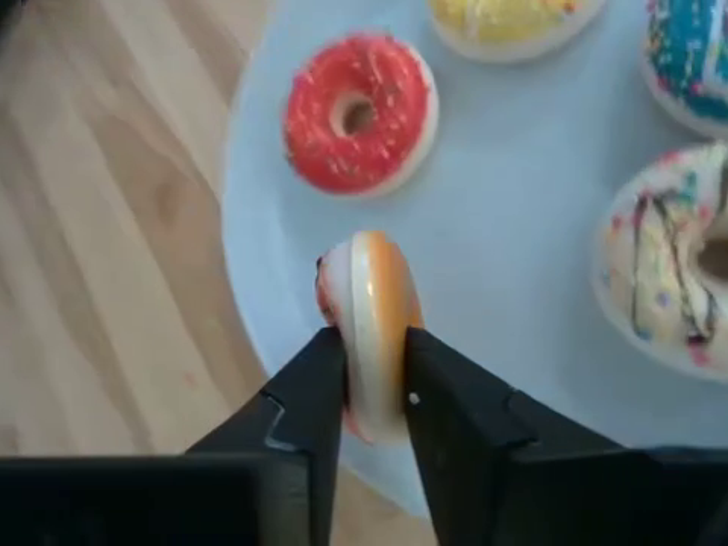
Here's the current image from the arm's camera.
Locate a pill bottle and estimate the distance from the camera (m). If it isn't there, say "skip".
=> skip
Does this frame include the red donut? Return a boolean.
=> true
Where in the image can you see an orange donut? If it isn't there, say "skip".
=> (370, 322)
Which is nearer in depth, the point at (235, 328) or the point at (660, 25)?
=> Pretty sure it's the point at (660, 25).
does the camera sit more than 0.074 metres from the point at (263, 228)
Return a boolean.
=> true
